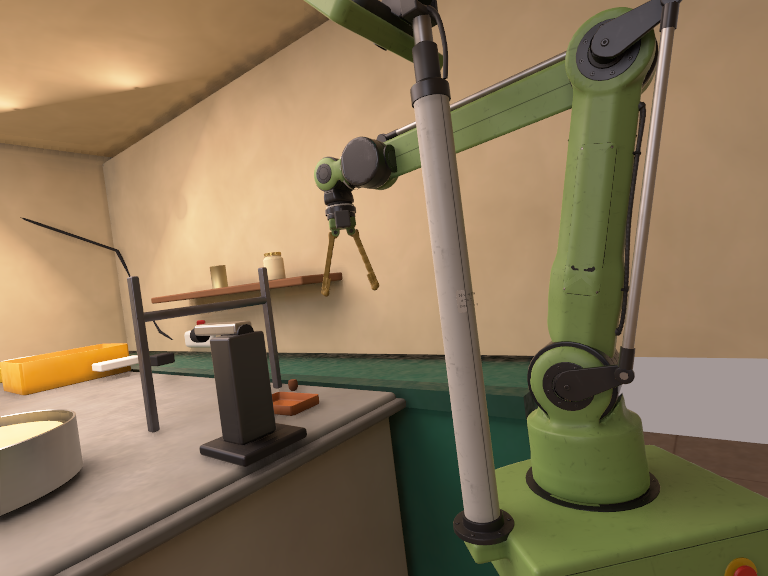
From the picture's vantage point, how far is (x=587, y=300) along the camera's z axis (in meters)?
0.663

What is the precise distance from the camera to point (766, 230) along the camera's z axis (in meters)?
1.198

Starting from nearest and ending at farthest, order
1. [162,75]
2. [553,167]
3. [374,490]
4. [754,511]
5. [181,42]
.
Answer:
[754,511] → [374,490] → [553,167] → [181,42] → [162,75]

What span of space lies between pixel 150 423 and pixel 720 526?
4.241 ft

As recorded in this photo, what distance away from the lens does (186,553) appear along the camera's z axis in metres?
0.833

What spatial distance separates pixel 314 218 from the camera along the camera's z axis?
2.237 m

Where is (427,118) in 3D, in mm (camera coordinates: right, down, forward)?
(62, -241, 616)

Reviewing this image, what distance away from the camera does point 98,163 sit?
144.08 inches

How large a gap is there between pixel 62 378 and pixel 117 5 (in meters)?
1.801

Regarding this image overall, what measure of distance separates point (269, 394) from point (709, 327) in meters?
1.278

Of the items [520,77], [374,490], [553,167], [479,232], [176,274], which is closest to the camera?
[520,77]

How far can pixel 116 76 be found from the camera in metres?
2.454

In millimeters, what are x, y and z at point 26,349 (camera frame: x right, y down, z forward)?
(-2620, 451, 3179)

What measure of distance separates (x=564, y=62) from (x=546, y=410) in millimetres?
571

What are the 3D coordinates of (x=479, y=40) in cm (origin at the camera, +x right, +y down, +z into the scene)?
(35.9, -93.0, 163.0)

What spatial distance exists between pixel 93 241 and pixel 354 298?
2652 millimetres

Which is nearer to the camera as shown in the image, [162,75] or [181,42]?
[181,42]

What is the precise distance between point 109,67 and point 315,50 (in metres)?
1.177

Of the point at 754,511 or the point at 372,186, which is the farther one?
the point at 372,186

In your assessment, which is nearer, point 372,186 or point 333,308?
point 372,186

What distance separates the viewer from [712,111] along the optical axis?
1243mm

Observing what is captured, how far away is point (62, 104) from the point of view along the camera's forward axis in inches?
106.33

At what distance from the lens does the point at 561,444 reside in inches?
26.35
